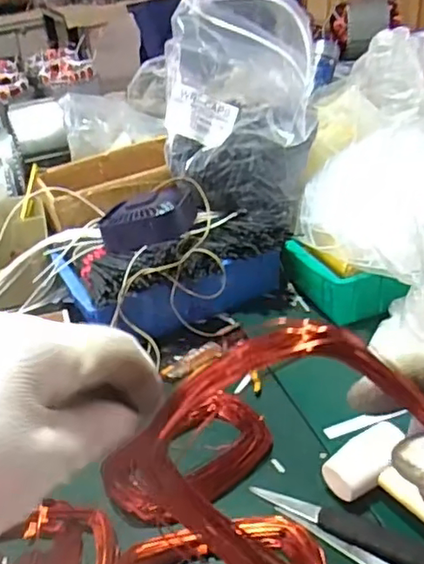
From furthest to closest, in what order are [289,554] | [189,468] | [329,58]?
[329,58] → [189,468] → [289,554]

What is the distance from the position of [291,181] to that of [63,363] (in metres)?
0.673

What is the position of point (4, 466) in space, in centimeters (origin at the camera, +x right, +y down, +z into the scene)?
(-7.1, 6.3, 19.3)

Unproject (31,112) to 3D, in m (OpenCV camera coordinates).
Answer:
(-0.410, -0.384, 1.336)

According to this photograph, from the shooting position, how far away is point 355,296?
77.7 centimetres

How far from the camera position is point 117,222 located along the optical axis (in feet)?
2.556

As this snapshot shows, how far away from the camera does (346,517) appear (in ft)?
1.751

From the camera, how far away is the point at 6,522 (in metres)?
0.196

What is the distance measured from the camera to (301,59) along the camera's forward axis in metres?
0.790

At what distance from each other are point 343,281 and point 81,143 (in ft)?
2.585

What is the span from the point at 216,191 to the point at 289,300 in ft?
0.627

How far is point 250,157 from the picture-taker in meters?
0.823

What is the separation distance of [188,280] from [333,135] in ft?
1.211

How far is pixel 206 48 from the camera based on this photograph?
83.4cm

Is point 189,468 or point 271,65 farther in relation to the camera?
point 271,65

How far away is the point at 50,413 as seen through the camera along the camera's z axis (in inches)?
8.40

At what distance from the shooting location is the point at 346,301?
76.8 cm

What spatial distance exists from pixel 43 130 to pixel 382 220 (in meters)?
0.799

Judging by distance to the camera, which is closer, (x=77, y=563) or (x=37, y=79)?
(x=77, y=563)

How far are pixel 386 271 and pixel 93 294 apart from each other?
14.35 inches

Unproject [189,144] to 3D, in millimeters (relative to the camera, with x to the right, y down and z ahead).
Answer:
(-32, -194, 838)

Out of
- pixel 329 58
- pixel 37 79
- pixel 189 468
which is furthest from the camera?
pixel 37 79

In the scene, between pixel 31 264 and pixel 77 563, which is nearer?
pixel 77 563
